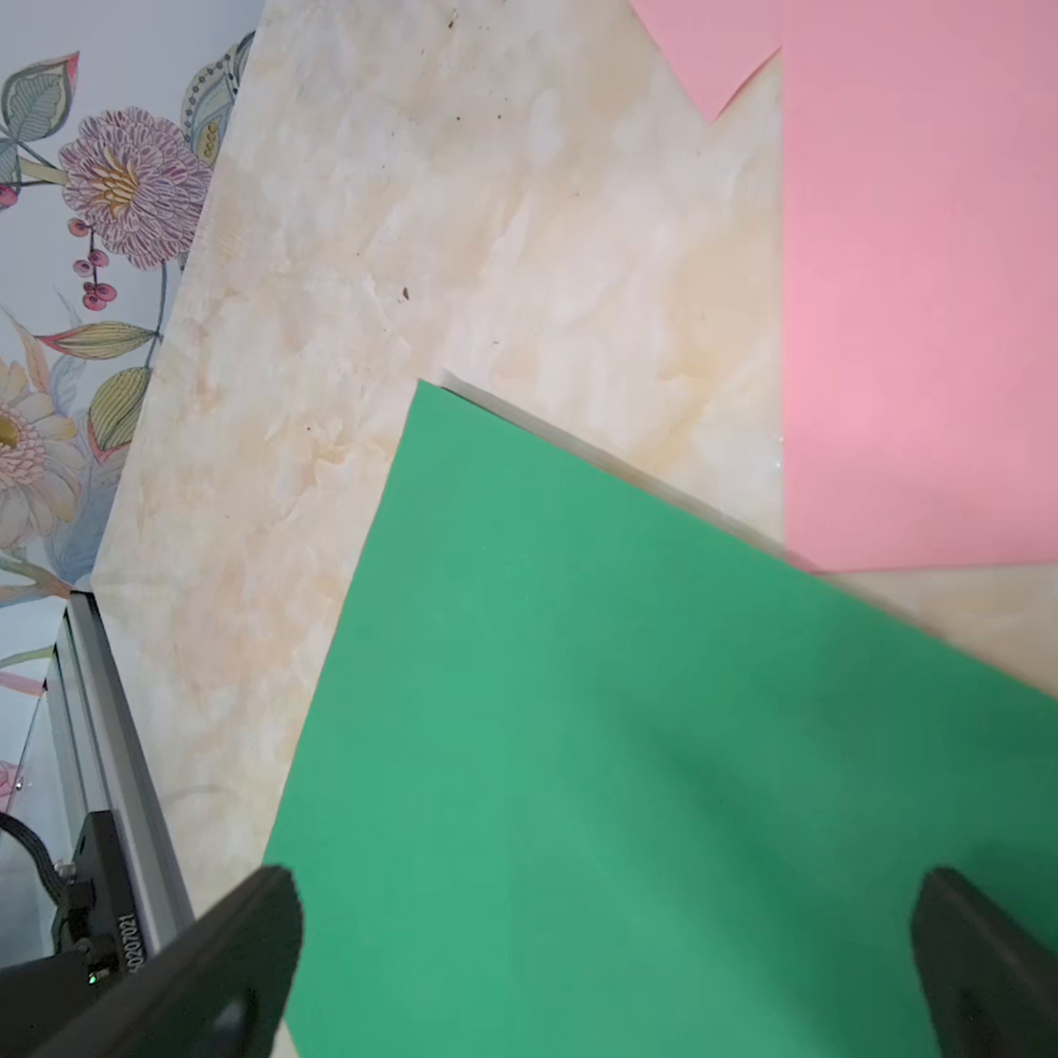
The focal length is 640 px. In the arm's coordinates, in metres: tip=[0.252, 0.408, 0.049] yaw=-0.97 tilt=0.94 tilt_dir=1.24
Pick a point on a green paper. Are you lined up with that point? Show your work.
Green paper: at (642, 769)
Where the gripper would land if lowered vertically: (710, 880)
Error right in the image: about -0.015 m
Error up in the image: about 0.017 m
Image right, in the arm's axes = (cos(yaw), sin(yaw)) = (cos(-0.97), sin(-0.97)) = (0.565, -0.825)
Image up, in the arm's axes = (-sin(yaw), cos(yaw)) = (0.825, 0.565)
Move = error right * image right + error up * image up = -0.015 * (0.565, -0.825) + 0.017 * (0.825, 0.565) = (0.006, 0.022) m
New position = tip + move = (0.252, 0.408) + (0.006, 0.022) = (0.258, 0.430) m
Distance to move = sqrt(0.006^2 + 0.022^2) = 0.023 m
Lined up (within 0.02 m)? 0.023 >= 0.02, so no
